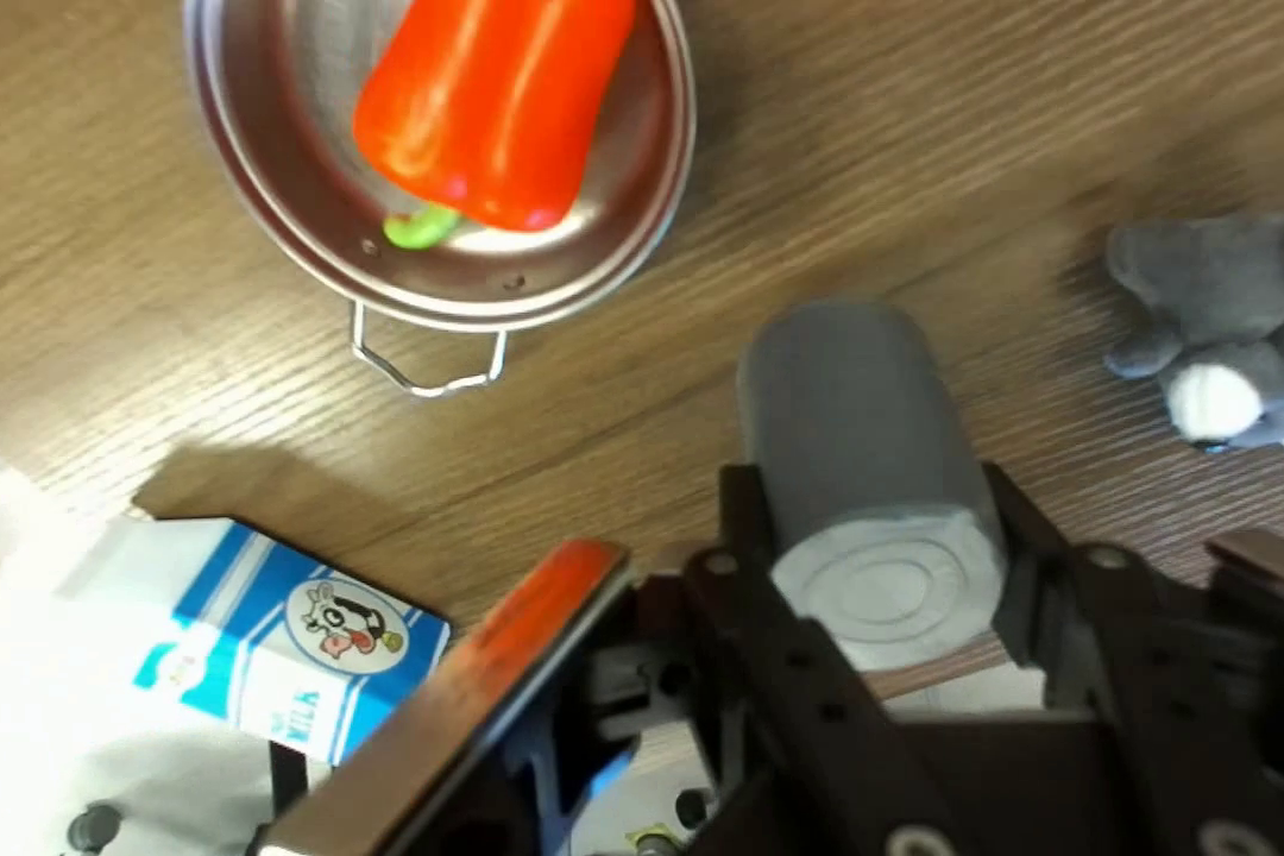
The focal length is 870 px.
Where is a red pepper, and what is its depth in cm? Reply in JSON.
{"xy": [495, 114], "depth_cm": 16.5}
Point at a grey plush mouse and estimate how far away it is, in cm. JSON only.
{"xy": [1202, 279], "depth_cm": 20.4}
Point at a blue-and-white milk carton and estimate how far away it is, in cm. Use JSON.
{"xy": [299, 648], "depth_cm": 25.9}
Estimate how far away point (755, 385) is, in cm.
17.0
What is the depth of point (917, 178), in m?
0.209
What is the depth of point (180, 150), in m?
0.206
